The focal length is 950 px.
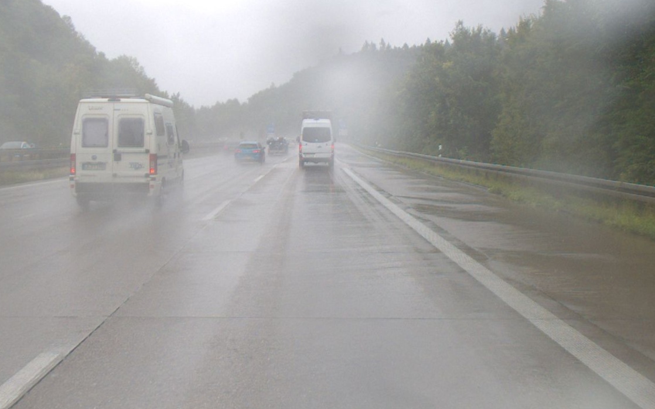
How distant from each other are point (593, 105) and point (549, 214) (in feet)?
40.9

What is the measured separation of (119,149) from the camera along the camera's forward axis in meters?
19.9

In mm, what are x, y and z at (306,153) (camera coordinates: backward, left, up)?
(-51816, 1161, 2670)

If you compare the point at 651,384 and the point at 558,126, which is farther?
the point at 558,126

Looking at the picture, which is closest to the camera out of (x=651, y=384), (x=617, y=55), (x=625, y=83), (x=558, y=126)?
(x=651, y=384)

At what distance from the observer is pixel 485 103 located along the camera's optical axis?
222 feet

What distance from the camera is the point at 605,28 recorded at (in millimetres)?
28607

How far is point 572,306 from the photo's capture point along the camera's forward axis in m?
9.39

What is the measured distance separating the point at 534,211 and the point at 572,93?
13.3 m

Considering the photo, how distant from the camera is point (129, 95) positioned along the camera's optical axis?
788 inches

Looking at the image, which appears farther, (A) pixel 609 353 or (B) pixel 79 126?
(B) pixel 79 126

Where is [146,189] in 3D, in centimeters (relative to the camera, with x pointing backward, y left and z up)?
(-1992, 382, 30)

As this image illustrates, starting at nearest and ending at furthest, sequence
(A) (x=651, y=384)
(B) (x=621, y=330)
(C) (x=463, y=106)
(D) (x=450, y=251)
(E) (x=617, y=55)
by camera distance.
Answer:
(A) (x=651, y=384) < (B) (x=621, y=330) < (D) (x=450, y=251) < (E) (x=617, y=55) < (C) (x=463, y=106)

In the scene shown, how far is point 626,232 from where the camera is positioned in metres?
17.2

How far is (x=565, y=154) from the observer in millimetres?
36965

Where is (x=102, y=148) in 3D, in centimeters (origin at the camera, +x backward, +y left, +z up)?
(-1985, 472, 112)

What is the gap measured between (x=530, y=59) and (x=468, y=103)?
2549cm

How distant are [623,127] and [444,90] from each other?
132 ft

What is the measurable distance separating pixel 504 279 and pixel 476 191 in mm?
20568

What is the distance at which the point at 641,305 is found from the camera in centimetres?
947

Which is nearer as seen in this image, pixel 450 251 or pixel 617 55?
pixel 450 251

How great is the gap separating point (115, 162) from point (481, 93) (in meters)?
49.5

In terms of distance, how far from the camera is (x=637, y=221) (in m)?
16.7
